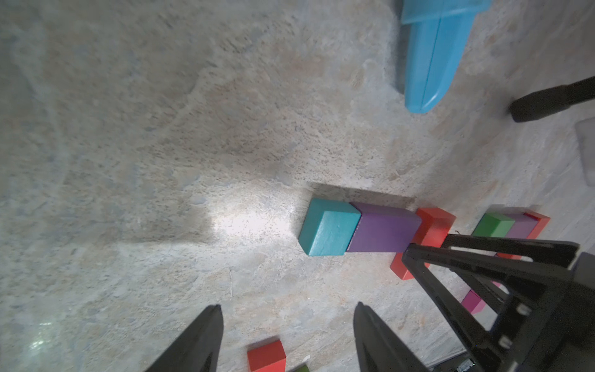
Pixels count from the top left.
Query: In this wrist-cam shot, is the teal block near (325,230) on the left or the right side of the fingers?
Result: right
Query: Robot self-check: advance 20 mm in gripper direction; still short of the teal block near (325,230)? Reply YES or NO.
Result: YES
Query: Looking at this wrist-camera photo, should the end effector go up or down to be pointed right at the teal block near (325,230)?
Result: up
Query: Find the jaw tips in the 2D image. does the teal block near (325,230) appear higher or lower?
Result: higher
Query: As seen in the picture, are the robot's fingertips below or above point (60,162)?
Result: below
